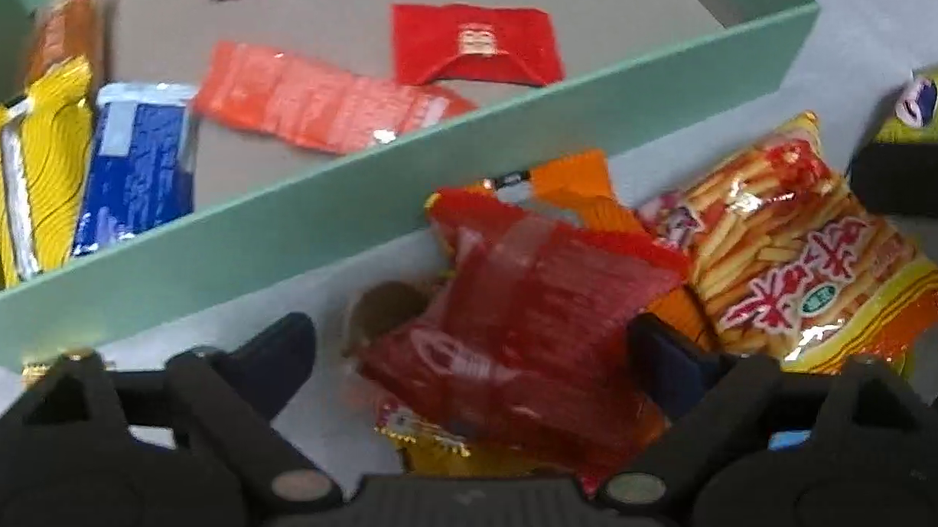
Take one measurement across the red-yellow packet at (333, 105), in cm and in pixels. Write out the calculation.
Actual size ≈ 3.5 cm
Edge pixels: (323, 151), (342, 69)
Apparent size = √((342 - 323)² + (151 - 69)²) = 84 px
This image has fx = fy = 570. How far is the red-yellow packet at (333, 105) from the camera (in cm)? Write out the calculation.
Depth = focal length · actual size / apparent size = 570 · 3.5 / 84 = 23.8 cm
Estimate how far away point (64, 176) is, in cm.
18.9
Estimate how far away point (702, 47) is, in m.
0.189
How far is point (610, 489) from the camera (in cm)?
6.0
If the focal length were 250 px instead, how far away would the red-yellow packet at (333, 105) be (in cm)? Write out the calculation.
Depth = focal length · actual size / apparent size = 250 · 3.5 / 84 = 10.4 cm
